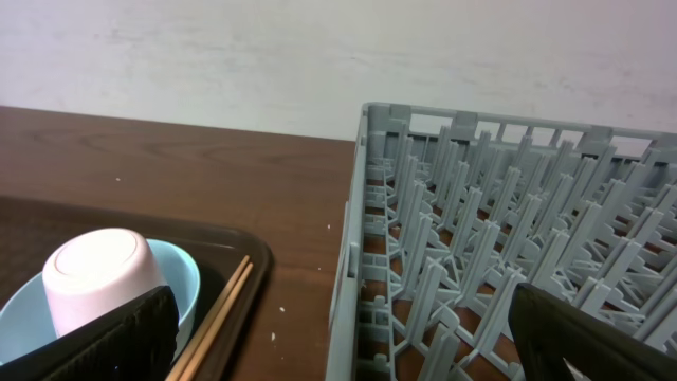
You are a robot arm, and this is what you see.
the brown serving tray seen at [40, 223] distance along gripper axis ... 242 mm
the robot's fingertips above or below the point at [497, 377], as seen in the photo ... above
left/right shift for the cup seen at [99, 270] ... 142 mm left
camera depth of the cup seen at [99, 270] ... 204 mm
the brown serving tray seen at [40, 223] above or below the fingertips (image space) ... above
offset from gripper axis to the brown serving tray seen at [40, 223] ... 318 mm left, 114 mm down
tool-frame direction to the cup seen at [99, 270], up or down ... down
